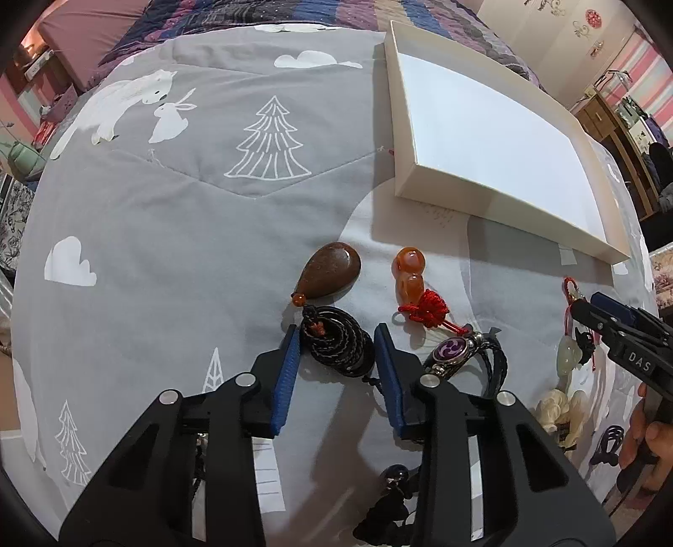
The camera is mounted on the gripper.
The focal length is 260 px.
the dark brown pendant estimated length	3.6 cm
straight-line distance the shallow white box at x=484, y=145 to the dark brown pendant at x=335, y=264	17.8 cm
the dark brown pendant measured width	2.2 cm
